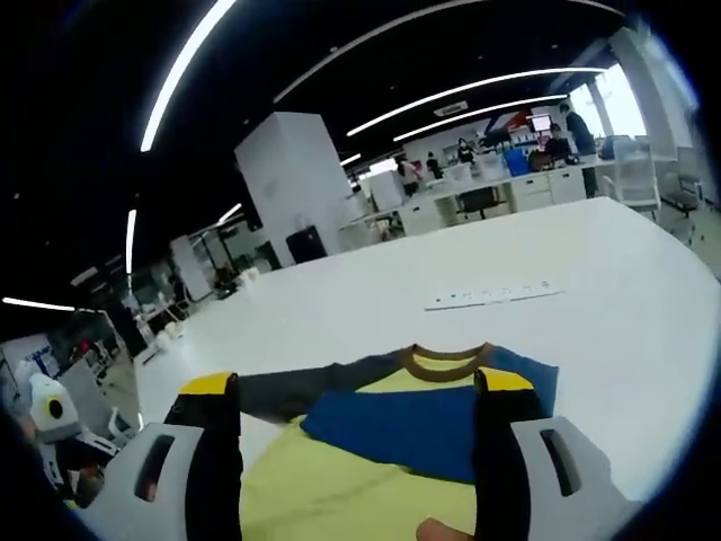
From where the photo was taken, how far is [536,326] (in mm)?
279

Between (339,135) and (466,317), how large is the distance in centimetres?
535.2

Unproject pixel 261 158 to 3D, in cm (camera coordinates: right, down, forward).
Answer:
(-130.0, -157.0, 288.8)

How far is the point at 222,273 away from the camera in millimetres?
7138

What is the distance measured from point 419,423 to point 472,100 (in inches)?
280.53

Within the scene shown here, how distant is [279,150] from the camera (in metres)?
2.717

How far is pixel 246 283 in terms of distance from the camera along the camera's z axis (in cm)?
150.4

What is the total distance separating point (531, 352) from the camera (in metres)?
0.246

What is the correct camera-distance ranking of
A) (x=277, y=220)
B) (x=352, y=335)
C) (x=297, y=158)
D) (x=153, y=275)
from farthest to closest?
1. (x=153, y=275)
2. (x=277, y=220)
3. (x=297, y=158)
4. (x=352, y=335)

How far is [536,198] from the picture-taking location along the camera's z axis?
1621 millimetres

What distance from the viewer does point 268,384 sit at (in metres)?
0.408

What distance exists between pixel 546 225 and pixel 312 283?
89.2cm

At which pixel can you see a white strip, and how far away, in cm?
(490,294), 41.3 cm

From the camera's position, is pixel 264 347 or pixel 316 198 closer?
pixel 264 347

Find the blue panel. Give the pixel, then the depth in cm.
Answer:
(410, 426), 22.8 cm

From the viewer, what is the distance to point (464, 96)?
14.271ft

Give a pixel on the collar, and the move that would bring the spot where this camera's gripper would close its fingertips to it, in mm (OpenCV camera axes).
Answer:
[447, 361], offset (120, 73, 177)

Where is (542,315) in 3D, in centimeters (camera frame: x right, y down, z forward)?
(29.9, 7.1, 29.0)

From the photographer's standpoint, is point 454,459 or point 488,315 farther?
point 488,315

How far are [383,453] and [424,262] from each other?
58.2 cm
